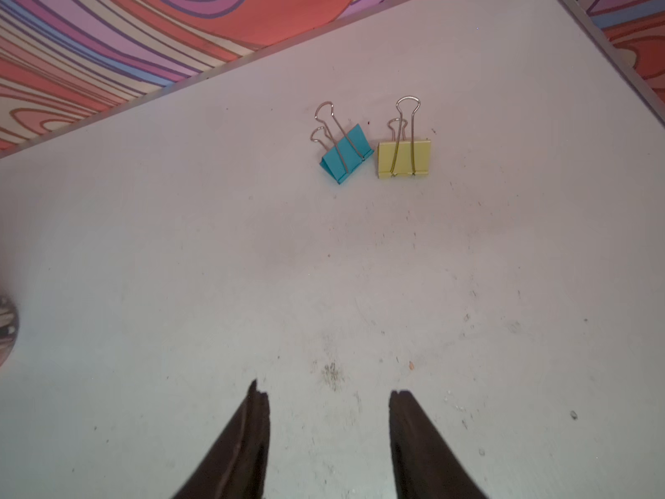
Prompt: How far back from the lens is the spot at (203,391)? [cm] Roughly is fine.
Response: 26

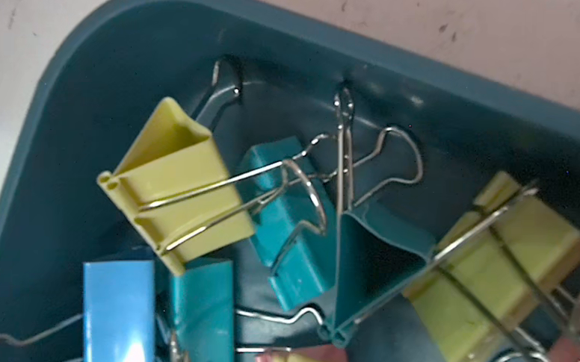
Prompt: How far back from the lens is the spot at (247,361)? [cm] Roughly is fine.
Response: 20

